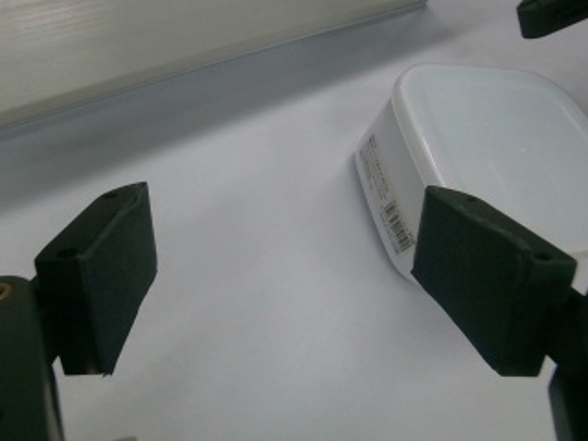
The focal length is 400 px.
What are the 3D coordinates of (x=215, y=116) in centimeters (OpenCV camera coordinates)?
(-4.8, -6.3, 23.8)

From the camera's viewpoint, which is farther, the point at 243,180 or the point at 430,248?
the point at 243,180

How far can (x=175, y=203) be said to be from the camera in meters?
0.203

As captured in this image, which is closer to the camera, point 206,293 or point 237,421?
point 237,421

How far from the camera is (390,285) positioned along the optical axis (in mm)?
225

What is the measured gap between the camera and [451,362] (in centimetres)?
21.6

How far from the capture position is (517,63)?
15.18 inches

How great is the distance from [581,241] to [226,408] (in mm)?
177

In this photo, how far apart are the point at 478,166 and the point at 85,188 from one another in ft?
0.622

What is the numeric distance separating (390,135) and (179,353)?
149 mm

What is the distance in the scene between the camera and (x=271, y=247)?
0.691 ft

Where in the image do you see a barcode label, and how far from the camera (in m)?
(383, 197), 0.224 m

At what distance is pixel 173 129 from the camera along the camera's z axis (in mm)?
224

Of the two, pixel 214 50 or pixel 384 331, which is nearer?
pixel 384 331

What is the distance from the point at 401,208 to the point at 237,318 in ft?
0.327

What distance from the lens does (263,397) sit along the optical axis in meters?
0.175

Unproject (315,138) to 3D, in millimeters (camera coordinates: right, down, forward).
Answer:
(13, -52, 257)

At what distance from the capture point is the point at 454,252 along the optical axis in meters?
0.097
